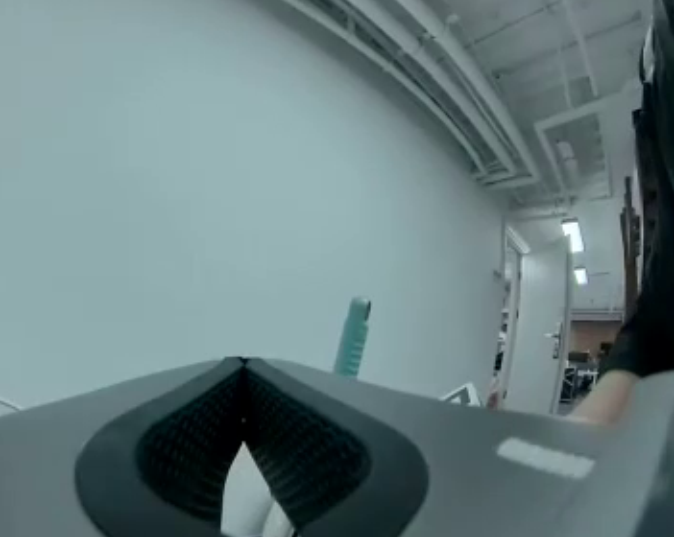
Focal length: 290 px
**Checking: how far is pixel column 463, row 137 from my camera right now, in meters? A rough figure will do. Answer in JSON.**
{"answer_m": 2.02}

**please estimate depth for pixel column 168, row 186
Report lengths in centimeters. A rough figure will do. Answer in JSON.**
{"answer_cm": 77}

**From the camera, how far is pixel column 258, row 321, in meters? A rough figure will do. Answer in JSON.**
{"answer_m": 1.02}

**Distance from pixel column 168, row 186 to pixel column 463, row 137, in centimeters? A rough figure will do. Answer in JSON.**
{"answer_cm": 204}

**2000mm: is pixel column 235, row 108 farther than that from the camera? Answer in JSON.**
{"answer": false}

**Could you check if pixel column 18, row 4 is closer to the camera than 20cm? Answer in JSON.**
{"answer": false}

